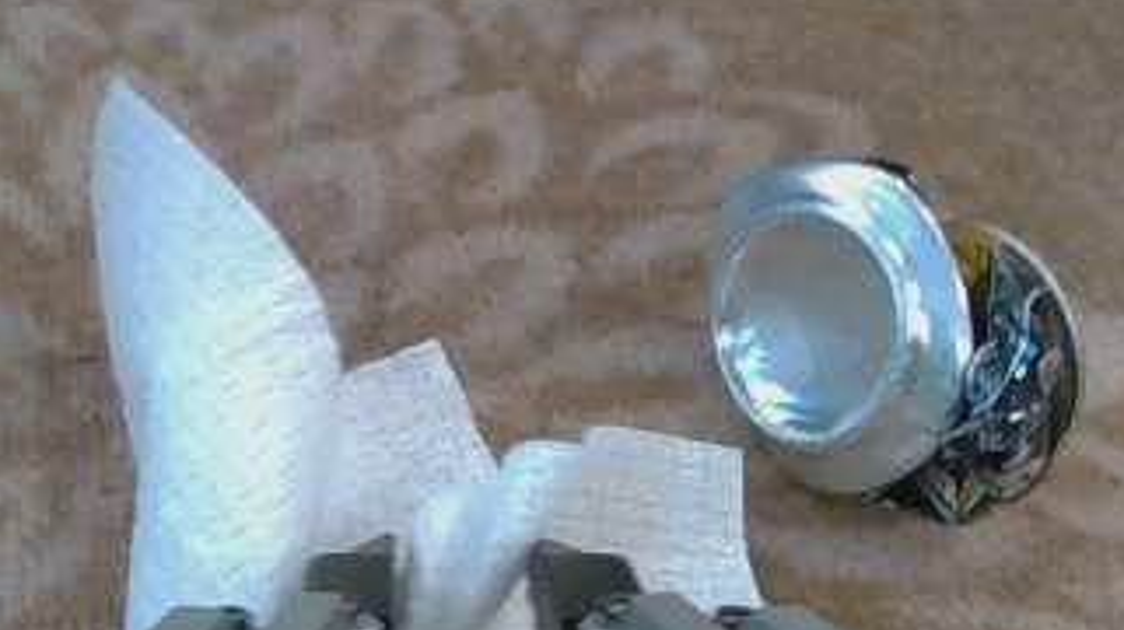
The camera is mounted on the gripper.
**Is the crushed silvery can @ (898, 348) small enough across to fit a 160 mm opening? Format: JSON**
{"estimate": true}

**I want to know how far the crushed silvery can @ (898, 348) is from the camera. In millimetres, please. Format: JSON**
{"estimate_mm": 251}

